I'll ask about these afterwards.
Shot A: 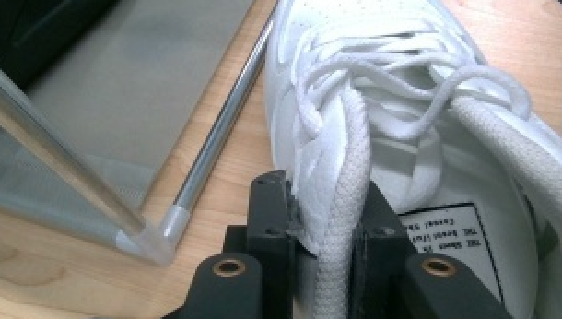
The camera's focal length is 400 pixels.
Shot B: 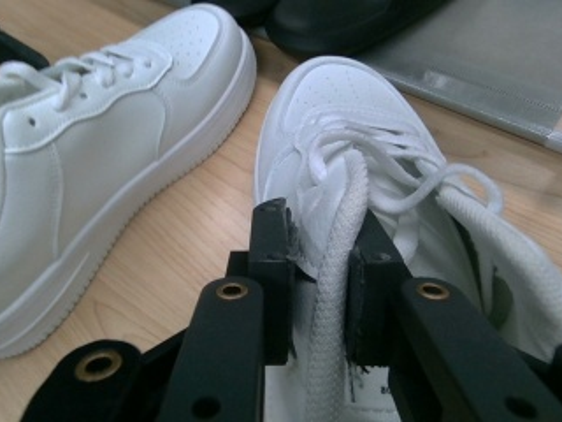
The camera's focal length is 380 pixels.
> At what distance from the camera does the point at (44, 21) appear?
Around 40.9 cm.
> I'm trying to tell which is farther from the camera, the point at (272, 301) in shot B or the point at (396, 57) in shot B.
The point at (396, 57) in shot B.
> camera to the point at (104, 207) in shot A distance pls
Around 14.4 cm.
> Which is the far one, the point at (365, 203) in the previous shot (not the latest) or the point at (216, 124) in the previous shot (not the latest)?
The point at (216, 124) in the previous shot (not the latest).
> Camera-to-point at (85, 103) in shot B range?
Around 19.9 cm.
